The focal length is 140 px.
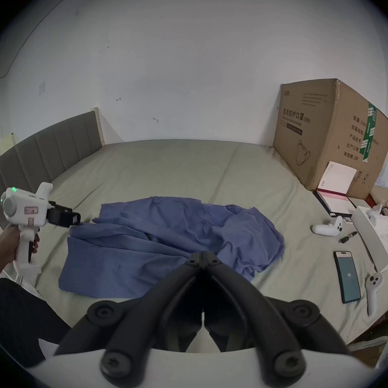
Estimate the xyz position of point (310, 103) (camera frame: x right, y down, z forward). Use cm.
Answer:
(53.1, -42.0, 42.3)

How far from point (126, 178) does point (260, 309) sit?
647 mm

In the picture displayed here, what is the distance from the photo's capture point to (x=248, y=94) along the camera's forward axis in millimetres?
794

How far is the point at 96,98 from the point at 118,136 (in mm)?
454

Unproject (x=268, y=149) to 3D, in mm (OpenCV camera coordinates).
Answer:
(533, -324, 907)

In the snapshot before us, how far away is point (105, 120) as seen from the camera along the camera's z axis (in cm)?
104.4

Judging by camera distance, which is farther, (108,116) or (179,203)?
(108,116)

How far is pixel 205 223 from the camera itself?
0.36 metres

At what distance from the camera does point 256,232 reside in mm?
306

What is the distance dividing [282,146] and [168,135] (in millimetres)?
846

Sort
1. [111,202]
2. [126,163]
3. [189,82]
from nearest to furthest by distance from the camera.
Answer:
[111,202] < [126,163] < [189,82]

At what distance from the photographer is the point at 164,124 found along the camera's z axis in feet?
3.36

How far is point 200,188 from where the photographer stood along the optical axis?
1.685 ft

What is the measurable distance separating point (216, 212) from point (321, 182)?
1.675ft

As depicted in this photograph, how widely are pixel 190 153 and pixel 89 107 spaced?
1170 millimetres

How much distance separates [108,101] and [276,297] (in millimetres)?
1547

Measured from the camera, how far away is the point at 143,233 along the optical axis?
1.065ft

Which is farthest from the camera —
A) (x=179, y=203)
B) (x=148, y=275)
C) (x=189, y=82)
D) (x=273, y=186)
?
(x=189, y=82)

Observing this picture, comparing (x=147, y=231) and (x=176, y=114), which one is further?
(x=176, y=114)

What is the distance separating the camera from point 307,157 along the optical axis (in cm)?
51.0

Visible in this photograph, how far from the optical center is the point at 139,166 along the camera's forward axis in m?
0.69

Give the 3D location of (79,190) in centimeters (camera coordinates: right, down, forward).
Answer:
(-53.8, -1.8, 53.8)

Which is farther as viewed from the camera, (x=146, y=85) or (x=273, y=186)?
(x=146, y=85)
